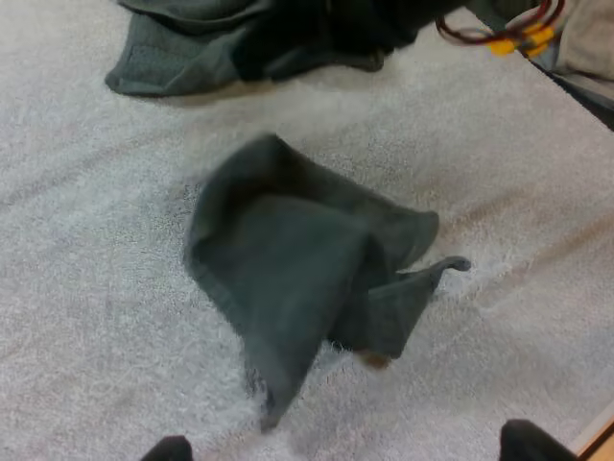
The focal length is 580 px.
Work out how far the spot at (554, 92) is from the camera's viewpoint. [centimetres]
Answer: roughly 63.3 centimetres
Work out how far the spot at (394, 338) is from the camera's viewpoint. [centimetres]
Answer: roughly 40.1 centimetres
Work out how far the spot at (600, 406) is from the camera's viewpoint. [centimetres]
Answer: roughly 41.7 centimetres
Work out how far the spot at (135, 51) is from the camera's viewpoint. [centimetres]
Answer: roughly 48.7 centimetres
